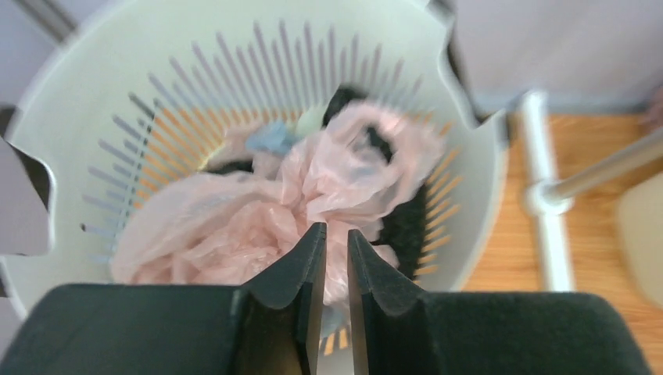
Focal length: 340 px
For alignment with the pink bag located at x=220, y=224, is a rightward move of the end effector required?
Answer:
No.
distance left right from fingers to the basket located at x=173, y=69?
Answer:
Estimate: 6.8 inches to the left.
